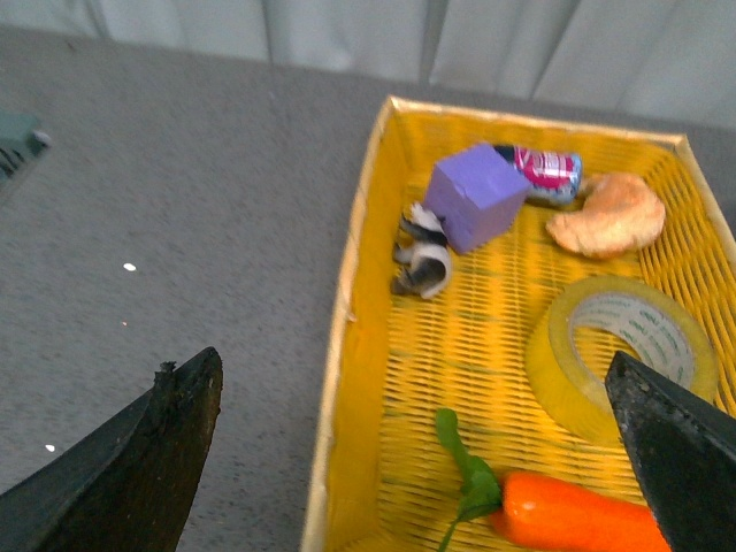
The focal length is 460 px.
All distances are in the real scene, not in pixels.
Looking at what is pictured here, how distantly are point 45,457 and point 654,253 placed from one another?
48.7 centimetres

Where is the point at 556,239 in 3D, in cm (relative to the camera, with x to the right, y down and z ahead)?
(16.3, -3.8, 39.7)

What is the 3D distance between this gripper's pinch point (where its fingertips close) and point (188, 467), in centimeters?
5.0

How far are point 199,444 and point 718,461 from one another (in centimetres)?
9.0

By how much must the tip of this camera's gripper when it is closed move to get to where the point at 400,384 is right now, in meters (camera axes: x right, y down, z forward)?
(0.013, 0.053, 0.223)

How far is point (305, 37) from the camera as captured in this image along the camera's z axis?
0.532 metres

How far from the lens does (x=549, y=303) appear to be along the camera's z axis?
14.77 inches

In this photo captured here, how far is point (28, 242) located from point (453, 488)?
0.392 meters

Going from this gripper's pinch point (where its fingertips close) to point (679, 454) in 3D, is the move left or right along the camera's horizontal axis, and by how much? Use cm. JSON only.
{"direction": "right", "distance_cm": 4.4}

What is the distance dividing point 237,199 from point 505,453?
12.21 inches

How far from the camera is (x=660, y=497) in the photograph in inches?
3.33

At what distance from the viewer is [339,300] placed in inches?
11.35

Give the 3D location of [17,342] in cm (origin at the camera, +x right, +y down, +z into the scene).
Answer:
(-25.9, 4.4, 33.7)

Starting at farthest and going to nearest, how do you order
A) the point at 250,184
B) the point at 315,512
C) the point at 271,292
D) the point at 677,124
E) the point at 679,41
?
the point at 677,124
the point at 679,41
the point at 250,184
the point at 271,292
the point at 315,512

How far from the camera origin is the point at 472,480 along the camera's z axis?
9.86 inches

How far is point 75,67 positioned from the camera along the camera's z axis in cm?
52.6

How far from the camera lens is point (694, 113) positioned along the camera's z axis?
53.3 centimetres

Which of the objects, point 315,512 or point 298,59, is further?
point 298,59

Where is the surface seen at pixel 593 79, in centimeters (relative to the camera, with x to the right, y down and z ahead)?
(25.5, -22.9, 51.3)

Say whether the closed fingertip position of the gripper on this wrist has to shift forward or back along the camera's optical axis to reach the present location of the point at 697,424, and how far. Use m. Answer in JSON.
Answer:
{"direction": "back", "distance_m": 0.026}

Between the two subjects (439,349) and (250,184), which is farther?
(250,184)

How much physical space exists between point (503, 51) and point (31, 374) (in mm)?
535

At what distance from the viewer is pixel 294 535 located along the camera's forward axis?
27.8cm

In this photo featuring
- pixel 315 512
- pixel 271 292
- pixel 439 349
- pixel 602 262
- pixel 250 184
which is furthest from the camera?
pixel 250 184

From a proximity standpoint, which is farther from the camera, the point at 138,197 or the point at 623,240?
the point at 138,197

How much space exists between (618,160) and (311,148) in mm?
297

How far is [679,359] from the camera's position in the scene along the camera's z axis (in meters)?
0.307
